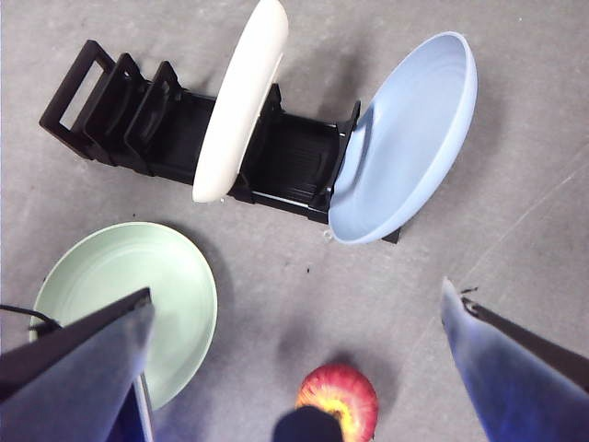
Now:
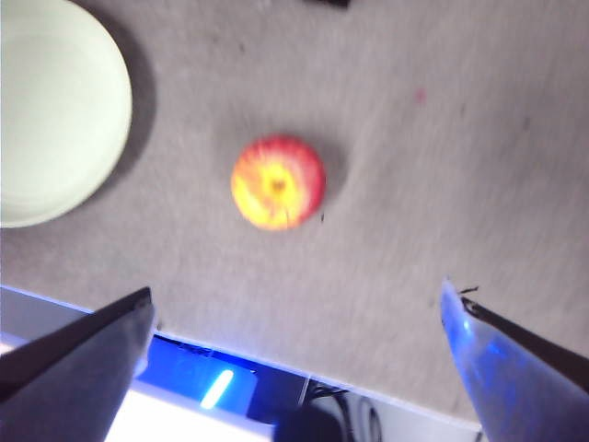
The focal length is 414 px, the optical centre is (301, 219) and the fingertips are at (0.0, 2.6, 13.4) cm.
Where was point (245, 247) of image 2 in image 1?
out of view
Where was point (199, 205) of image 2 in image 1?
[262, 412]
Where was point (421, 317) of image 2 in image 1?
out of view
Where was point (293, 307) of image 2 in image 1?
out of view
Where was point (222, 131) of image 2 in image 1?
[286, 341]
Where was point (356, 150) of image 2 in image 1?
[405, 370]
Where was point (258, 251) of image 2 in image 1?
out of view
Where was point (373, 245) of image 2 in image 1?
out of view
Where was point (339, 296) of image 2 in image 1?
out of view
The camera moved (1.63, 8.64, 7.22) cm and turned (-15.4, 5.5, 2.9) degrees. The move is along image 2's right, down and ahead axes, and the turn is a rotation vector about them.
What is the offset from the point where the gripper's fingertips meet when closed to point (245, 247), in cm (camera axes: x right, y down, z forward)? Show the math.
Match in image 1: out of view, so can't triangulate
Depth ≈ 35.2 cm
Right of the camera = (x - centre x) * depth / focal length = (245 - 301) * 35.2 / 414 = -4.8 cm
Down from the camera = (y - centre y) * depth / focal length = (247 - 219) * 35.2 / 414 = 2.4 cm
Offset = (right, down, depth) - fingertips = (-4.8, 2.4, 35.2) - (0.0, 2.6, 13.4) = (-4.8, -0.2, 21.8) cm
Would the fingertips close on that exact spot? no
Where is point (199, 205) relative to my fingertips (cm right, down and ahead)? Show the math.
Match in image 1: (262, 412)
Lens distortion: small
Without the rotation = (262, 412) rotated by (15.4, -5.5, -2.9) degrees = (233, 293)
Parallax in y = 293 - 205 = 88 px
Pixels from centre = 293 - 219 = 74 px
Depth = (focal length * move down - pixels from centre * move ahead) / parallax = (414 * 8.64 - 74 * 7.22) / 88 = (3576.96 - 534.28) / 88 = 3042.68 / 88 = 34.6 cm
Right of the camera = (x - centre x) * depth / focal length = (199 - 301) * 34.6 / 414 = -8.5 cm
Down from the camera = (y - centre y) * depth / focal length = (205 - 219) * 34.6 / 414 = -1.2 cm
Offset = (right, down, depth) - fingertips = (-8.5, -1.2, 34.6) - (0.0, 2.6, 13.4) = (-8.5, -3.8, 21.2) cm
Would the fingertips close on that exact spot? no
